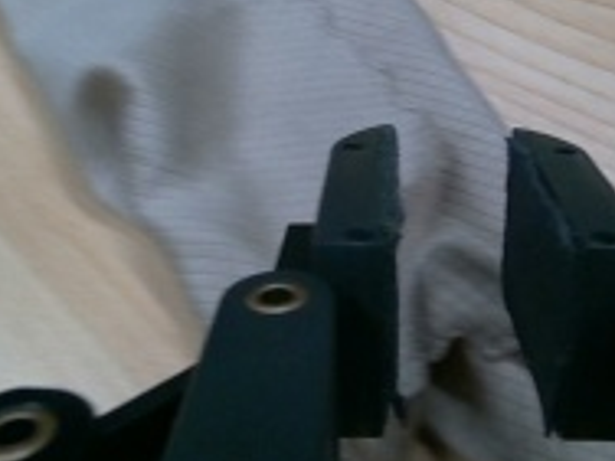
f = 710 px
pixel x=112, y=8 range from camera: 19.7 cm
pixel x=511, y=423 z distance from camera: 13.2 cm
pixel x=400, y=83 depth value: 17.0 cm
